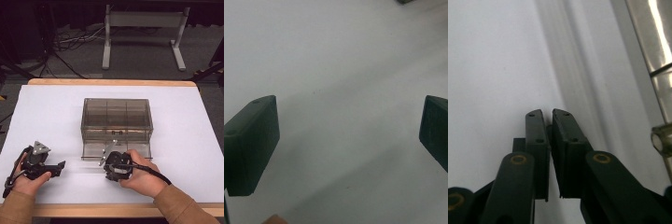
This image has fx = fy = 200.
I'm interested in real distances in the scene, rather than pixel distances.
The distance of the point at (x=474, y=44) from the point at (x=520, y=27) is about 0.028 m.
The point at (x=671, y=92) appears at a camera distance of 0.121 m.
The camera depth at the point at (x=554, y=37) is 0.116 m.
The segment joining the point at (x=466, y=145) and the point at (x=671, y=92) has a length of 0.117 m.
The 3D distance between the point at (x=554, y=37) and the point at (x=578, y=35) comes to 0.013 m.
